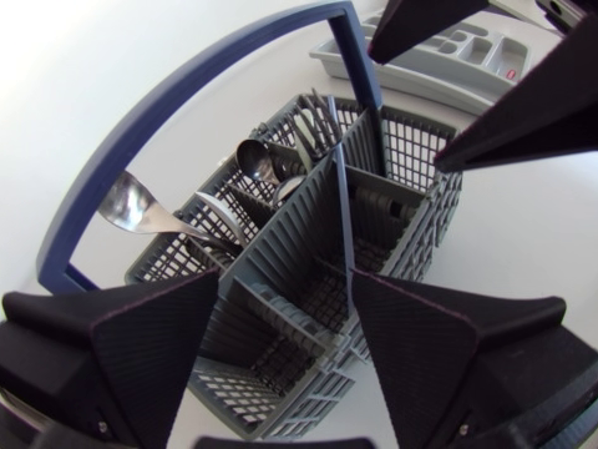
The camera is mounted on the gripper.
The organizer at <325, 50> — depth in centimetres? Answer in JSON.

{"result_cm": 44.2}

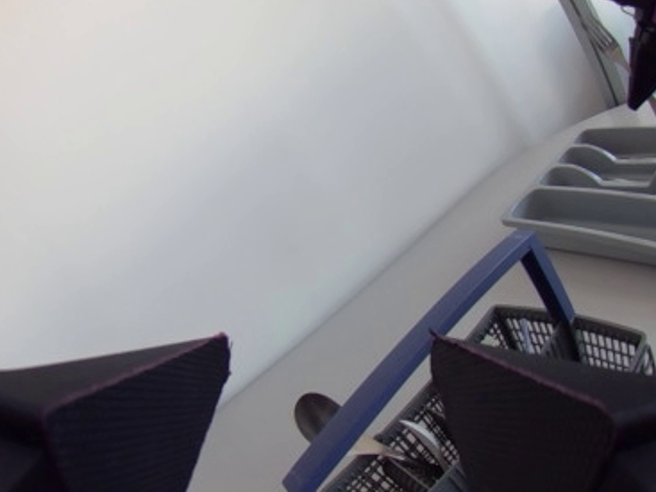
The basket at <558, 337> — depth in centimetres? Answer in JSON.

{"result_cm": 26.1}

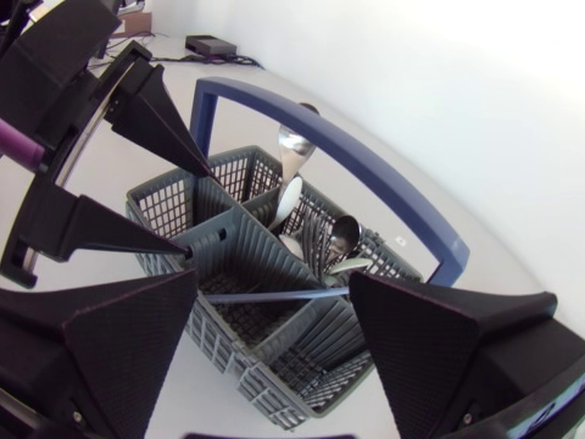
The slim cutlery handle at <277, 295> — depth in centimetres? Answer in JSON.

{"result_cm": 19.6}

